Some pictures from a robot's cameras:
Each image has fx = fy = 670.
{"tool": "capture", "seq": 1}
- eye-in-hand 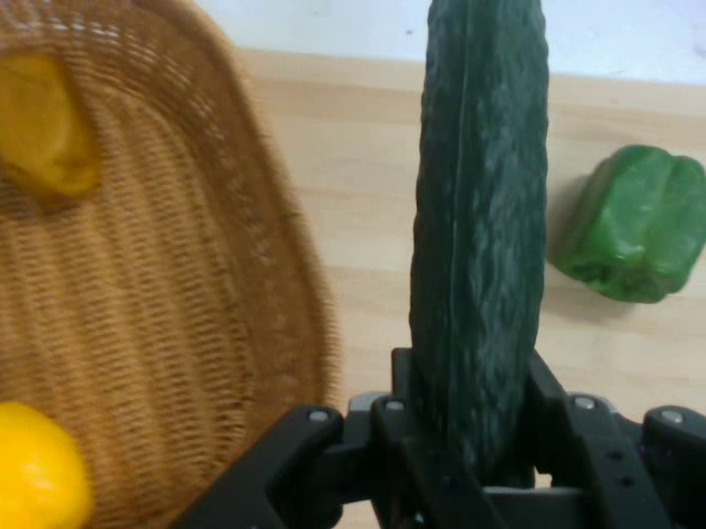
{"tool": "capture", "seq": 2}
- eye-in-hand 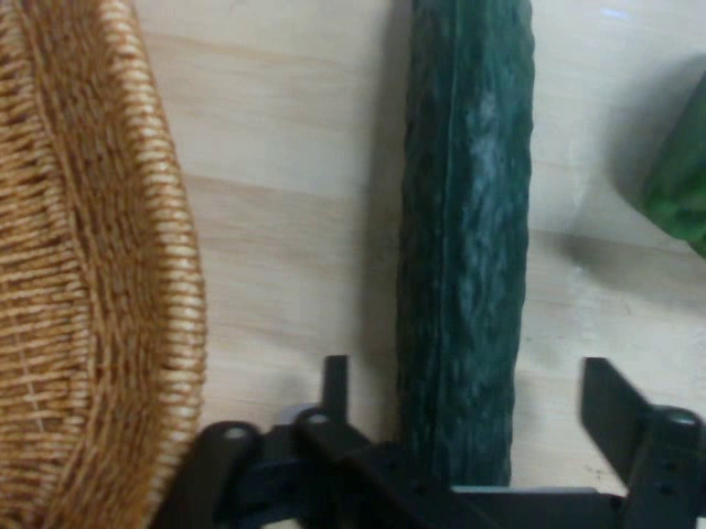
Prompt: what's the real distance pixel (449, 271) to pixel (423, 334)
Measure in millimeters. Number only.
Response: 20

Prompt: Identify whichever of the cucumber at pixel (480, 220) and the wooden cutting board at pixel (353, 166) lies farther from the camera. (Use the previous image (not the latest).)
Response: wooden cutting board

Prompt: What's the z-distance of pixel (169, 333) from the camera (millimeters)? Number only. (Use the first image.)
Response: 382

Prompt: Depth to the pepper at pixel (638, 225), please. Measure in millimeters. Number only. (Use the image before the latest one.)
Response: 356

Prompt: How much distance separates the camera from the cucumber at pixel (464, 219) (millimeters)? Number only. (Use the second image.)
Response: 191

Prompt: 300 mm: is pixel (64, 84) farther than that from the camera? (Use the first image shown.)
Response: Yes

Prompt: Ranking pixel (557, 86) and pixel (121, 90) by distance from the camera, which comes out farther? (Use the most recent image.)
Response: pixel (557, 86)

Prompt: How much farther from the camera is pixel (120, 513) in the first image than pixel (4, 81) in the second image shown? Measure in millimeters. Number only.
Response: 140

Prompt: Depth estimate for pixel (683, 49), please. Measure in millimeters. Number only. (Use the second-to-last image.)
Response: 441

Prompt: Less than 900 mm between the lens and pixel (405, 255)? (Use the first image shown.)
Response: Yes

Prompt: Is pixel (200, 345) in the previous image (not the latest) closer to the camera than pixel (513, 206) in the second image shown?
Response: No

